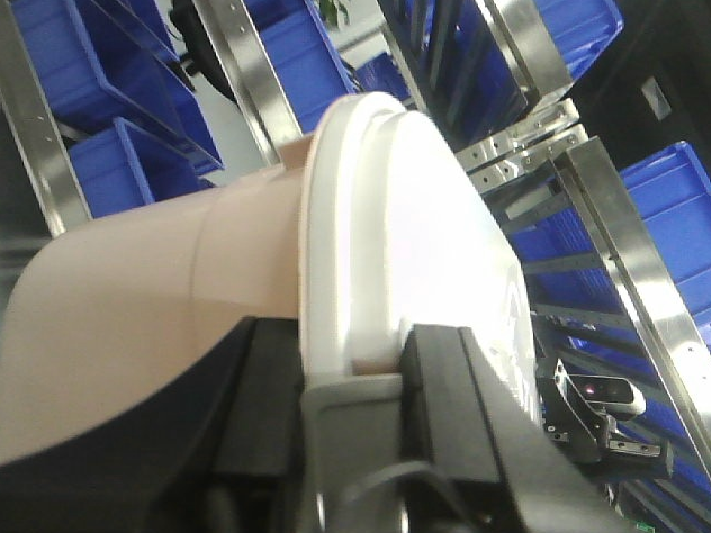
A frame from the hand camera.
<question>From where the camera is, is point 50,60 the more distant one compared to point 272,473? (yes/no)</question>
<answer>yes</answer>
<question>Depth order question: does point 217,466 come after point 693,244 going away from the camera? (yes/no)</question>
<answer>no</answer>
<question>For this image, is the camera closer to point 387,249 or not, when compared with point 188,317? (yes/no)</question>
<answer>yes</answer>
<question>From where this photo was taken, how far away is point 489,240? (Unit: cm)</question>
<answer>about 21.5 centimetres</answer>
